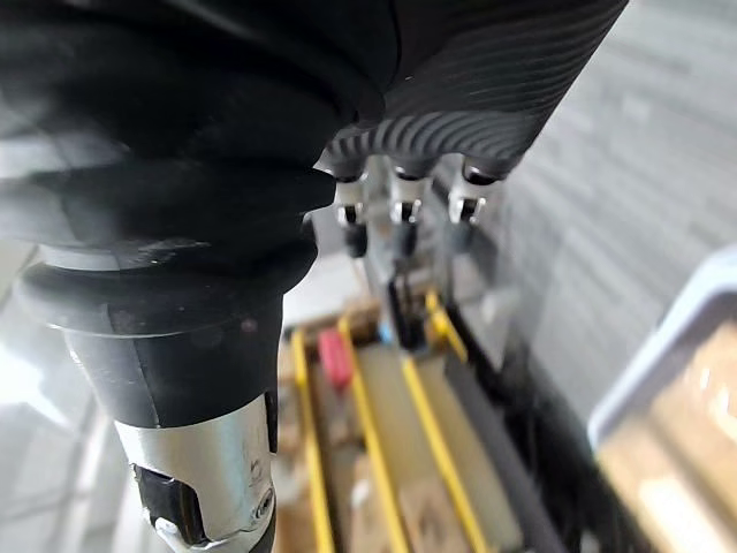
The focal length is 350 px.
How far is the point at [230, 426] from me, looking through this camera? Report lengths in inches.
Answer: 2.9 inches.
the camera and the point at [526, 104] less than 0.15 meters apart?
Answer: Yes.
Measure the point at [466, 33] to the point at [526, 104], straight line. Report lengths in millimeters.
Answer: 29 millimeters.
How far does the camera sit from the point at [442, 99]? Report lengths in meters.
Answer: 0.080 meters.
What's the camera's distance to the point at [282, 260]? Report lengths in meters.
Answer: 0.062 meters.
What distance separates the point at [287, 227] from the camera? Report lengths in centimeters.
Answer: 6.3 centimeters.
